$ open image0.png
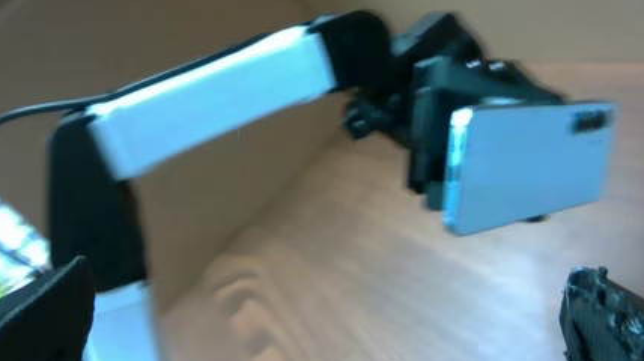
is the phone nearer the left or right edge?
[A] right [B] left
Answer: [A] right
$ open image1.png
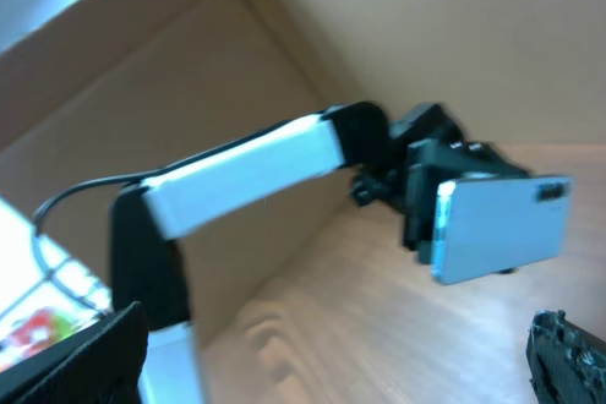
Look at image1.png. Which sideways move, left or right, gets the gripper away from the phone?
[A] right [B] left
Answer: [B] left
